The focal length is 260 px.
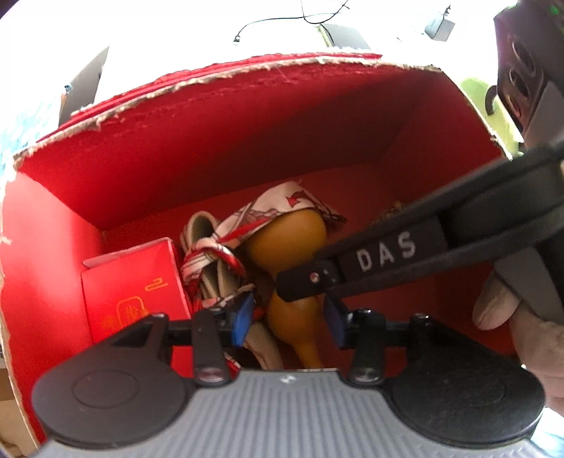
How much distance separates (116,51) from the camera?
0.967 feet

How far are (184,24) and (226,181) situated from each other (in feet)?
1.243

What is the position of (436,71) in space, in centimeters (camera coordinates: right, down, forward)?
(10.6, -11.8, 14.1)

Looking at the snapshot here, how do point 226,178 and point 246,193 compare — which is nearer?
point 226,178

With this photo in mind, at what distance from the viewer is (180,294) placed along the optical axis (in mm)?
150

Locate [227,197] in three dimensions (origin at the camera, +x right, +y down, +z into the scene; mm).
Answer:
(-56, -33, 227)

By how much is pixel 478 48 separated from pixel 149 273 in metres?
0.991

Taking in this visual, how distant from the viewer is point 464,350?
6.2cm

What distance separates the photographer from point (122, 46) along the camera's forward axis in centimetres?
30.0

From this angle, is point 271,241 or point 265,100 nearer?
point 265,100

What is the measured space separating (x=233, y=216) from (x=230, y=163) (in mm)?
49

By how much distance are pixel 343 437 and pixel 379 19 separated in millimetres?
669

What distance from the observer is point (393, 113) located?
187 mm

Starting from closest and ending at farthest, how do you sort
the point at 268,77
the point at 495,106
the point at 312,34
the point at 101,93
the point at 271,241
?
the point at 268,77 < the point at 271,241 < the point at 495,106 < the point at 101,93 < the point at 312,34

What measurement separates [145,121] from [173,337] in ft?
0.357

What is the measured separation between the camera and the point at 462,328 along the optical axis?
0.185m

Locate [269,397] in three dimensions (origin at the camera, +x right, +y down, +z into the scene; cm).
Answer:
(-0.5, 3.8, 5.3)

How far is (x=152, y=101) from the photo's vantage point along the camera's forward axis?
0.347 ft

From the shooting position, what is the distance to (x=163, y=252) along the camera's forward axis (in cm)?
15.7

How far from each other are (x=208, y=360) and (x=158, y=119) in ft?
0.397

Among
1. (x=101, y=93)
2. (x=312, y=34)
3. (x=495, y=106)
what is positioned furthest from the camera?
(x=312, y=34)

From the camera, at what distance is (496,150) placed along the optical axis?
0.409 feet

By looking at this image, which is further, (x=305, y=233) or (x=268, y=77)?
(x=305, y=233)
